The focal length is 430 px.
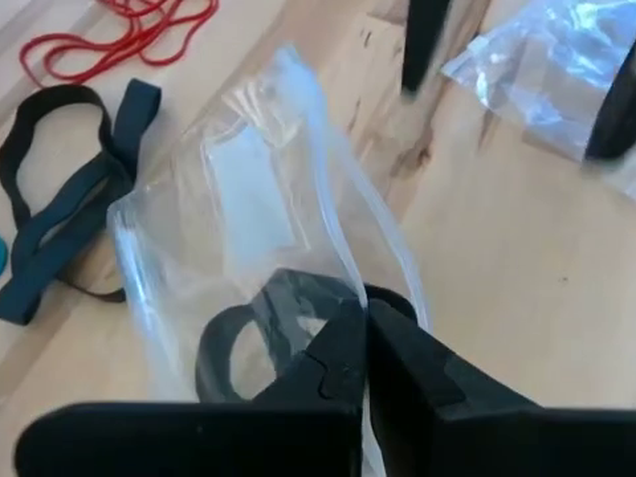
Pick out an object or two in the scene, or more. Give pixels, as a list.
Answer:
- clear zip bag (266, 227)

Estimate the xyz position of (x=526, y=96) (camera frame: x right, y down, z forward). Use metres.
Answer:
(0.131, -0.090, 0.271)

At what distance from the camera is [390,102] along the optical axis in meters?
0.269

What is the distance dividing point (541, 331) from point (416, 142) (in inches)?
4.88

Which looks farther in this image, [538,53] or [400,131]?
[538,53]

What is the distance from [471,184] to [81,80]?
0.253m

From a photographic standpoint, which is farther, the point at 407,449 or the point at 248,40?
the point at 248,40

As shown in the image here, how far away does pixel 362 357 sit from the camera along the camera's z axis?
0.072 metres

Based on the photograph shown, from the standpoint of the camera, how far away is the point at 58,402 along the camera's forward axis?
0.648ft

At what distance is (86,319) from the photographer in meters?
0.213

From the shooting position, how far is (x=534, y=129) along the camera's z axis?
0.262 metres

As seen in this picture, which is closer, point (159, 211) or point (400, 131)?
point (159, 211)

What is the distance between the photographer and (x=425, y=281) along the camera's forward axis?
223 mm

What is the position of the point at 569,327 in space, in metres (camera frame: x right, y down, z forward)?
(0.125, 0.045, 0.214)

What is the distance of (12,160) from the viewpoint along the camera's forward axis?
246mm

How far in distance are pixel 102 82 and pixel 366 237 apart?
0.198m

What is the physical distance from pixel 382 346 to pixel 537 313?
17.2cm

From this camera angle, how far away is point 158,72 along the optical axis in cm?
27.8
